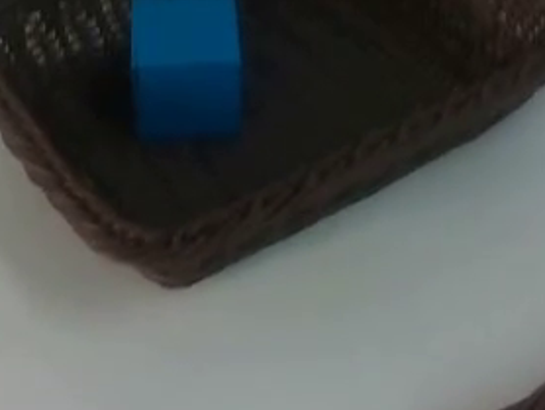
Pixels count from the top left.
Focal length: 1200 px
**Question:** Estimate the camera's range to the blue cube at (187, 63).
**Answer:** around 54.0cm

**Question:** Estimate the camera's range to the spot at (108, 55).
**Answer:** around 61.2cm

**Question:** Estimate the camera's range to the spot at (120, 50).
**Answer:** around 61.5cm

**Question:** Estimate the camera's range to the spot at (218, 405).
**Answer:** around 51.1cm

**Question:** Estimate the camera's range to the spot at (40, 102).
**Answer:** around 59.0cm

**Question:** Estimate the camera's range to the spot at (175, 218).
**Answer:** around 55.0cm

